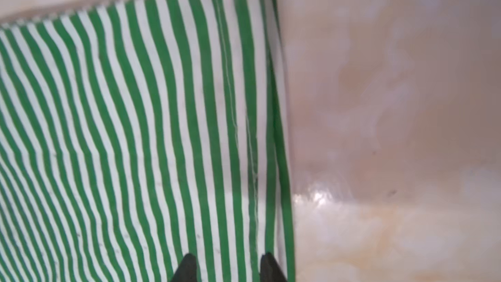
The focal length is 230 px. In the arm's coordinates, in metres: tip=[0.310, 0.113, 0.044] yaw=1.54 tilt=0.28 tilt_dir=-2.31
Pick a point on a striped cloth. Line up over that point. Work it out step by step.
Striped cloth: pixel (95, 155)
Where the gripper would land: (237, 216)
Gap right in the image ≈ -0.082 m
Gap up in the image ≈ 0.027 m
Image right, in the arm's axes = (cos(yaw), sin(yaw)) = (cos(1.54), sin(1.54)) = (0.031, 1.000)
Image up, in the arm's axes = (-sin(yaw), cos(yaw)) = (-1.000, 0.031)
Move = gap right × image right + gap up × image up = -0.082 × (0.031, 1.000) + 0.027 × (-1.000, 0.031) = (-0.030, -0.081) m
New position = tip + move = (0.310, 0.113) + (-0.030, -0.081) = (0.280, 0.032) m
Length of the move = √((-0.030)² + (-0.081)²) = 0.086 m
Lined up already (within 0.02 m)? 0.086 ≥ 0.02, so no
